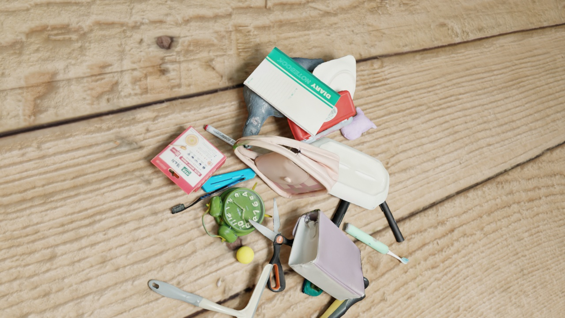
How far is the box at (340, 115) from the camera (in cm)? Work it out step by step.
Edges: (292, 134), (353, 101)
Real size ≈ 18.1 cm
Size in the image = √((353 − 292)² + (134 − 101)²) = 69 px
Focal length ≈ 410 px
Distance from the camera = focal length × real size / size in the image = 410 × 18.1 / 69 = 107.6 cm
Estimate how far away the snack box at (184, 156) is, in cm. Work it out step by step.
Edges: (208, 140), (170, 179)
Real size ≈ 12.2 cm
Size in the image = √((208 − 170)² + (179 − 140)²) = 54 px
Distance from the camera = focal length × real size / size in the image = 410 × 12.2 / 54 = 92.6 cm
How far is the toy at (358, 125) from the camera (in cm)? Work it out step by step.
Edges: (344, 137), (367, 117)
Real size ≈ 8.7 cm
Size in the image = √((367 − 344)² + (137 − 117)²) = 30 px
Distance from the camera = focal length × real size / size in the image = 410 × 8.7 / 30 = 118.9 cm
